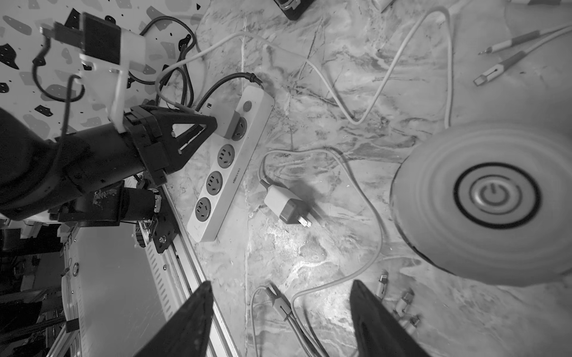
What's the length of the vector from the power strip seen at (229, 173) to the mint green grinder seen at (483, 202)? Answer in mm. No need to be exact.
About 278 mm.
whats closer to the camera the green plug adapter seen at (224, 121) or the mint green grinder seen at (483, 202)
The mint green grinder.
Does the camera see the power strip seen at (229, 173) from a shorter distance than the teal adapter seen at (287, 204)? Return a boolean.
False
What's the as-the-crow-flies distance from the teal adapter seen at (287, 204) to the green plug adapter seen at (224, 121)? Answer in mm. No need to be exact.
About 151 mm.
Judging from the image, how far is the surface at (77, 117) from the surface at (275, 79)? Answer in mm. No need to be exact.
About 566 mm.
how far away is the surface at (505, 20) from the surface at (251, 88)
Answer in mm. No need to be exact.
About 284 mm.
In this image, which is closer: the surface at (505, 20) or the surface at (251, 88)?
The surface at (505, 20).
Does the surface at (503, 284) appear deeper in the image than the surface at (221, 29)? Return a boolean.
False
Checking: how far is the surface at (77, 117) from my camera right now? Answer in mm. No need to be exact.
About 526 mm.
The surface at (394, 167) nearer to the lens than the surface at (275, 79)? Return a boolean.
True
